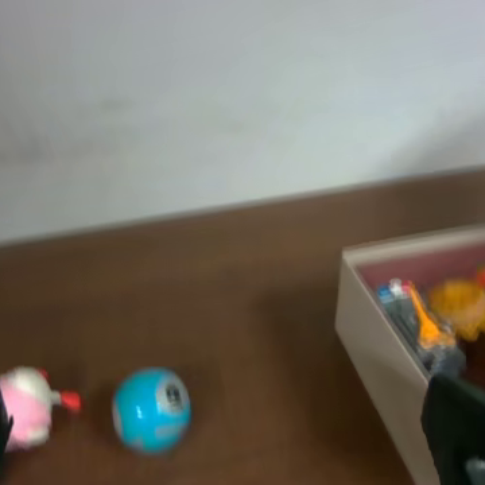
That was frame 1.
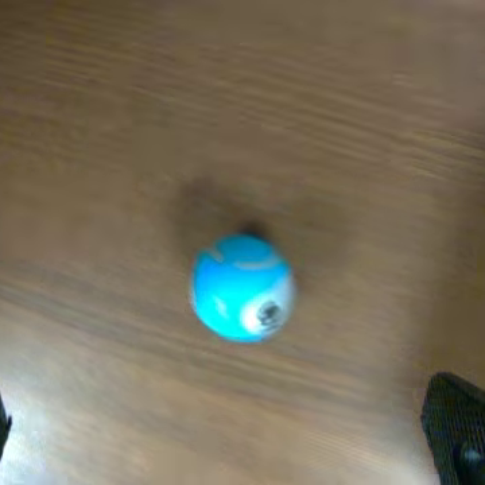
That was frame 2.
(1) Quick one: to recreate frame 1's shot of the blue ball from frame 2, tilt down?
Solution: no
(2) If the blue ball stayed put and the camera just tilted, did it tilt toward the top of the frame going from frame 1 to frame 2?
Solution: no
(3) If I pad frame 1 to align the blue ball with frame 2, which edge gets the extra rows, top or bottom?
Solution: bottom
